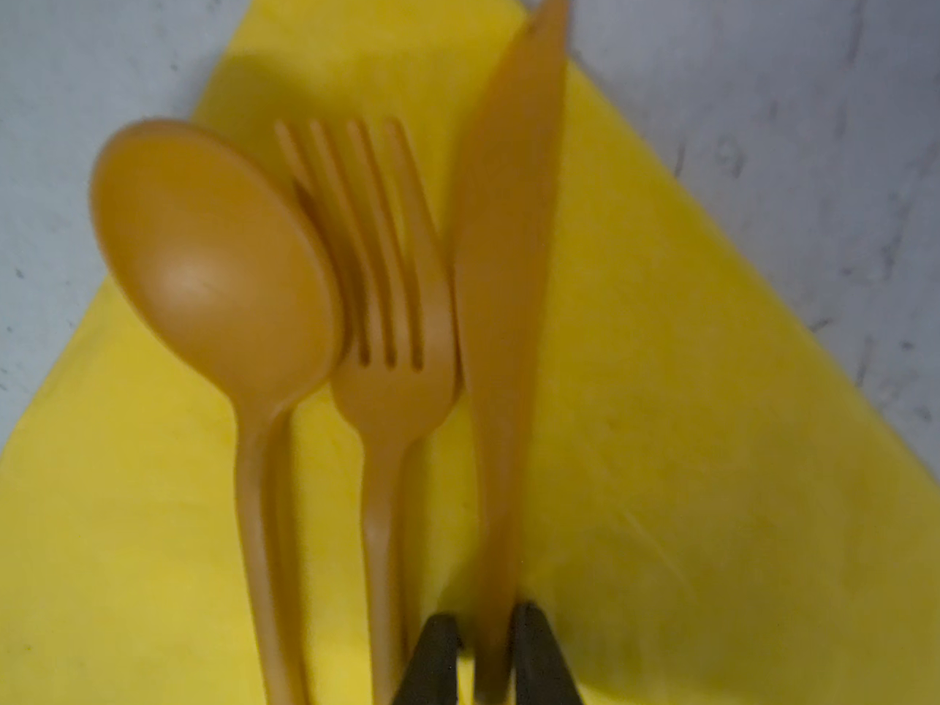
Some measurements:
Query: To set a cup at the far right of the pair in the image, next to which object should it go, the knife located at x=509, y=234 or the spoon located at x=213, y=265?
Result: the knife
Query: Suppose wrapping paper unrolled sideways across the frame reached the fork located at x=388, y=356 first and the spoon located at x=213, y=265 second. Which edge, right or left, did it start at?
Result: right
